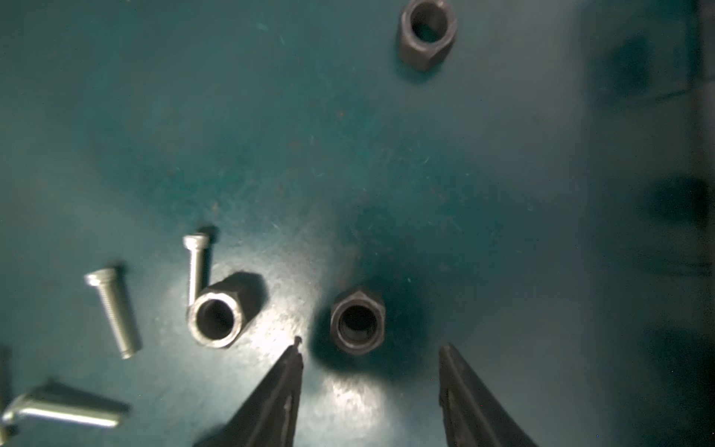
If the arm must stay on the far side of the thin screw at column 102, row 278 from the black nut at column 358, row 306, which side of the thin screw at column 102, row 278 should it be on, right or left?
left
Tapping the thin screw at column 102, row 278 on its right side as the camera sees it: will that move the thin screw at column 102, row 278 away from the black nut at column 358, row 306?
yes
If you spun the picture half a turn, which of the grey nut at column 428, row 17 or the thin screw at column 102, row 278 would sit higher in the frame?
the thin screw
